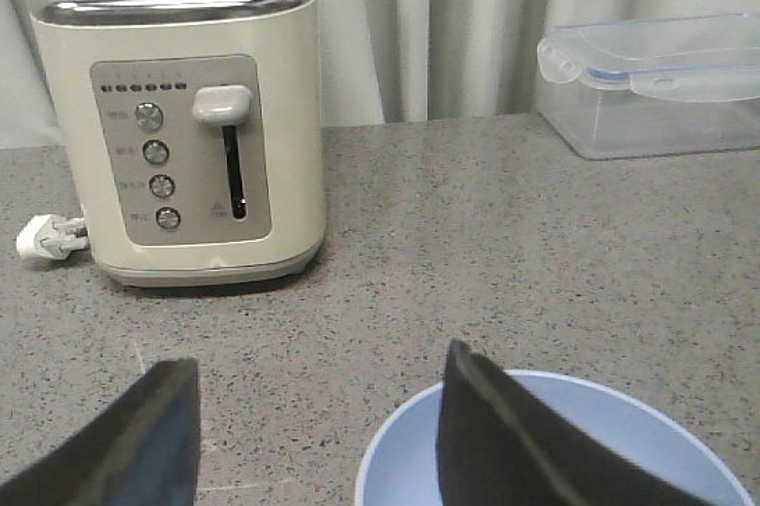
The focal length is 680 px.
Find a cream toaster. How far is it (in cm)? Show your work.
Location: (180, 42)
Edges: (57, 116), (319, 105)
Apparent size = √((319 - 57)² + (116 - 105)²) = 262 px
Physical size ≈ 14.0 cm
Distance from the camera = focal length · physical size / apparent size = 680 · 14.0 / 262 = 36.3 cm
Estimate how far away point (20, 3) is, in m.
0.57
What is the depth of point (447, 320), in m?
0.40
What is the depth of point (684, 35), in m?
0.60
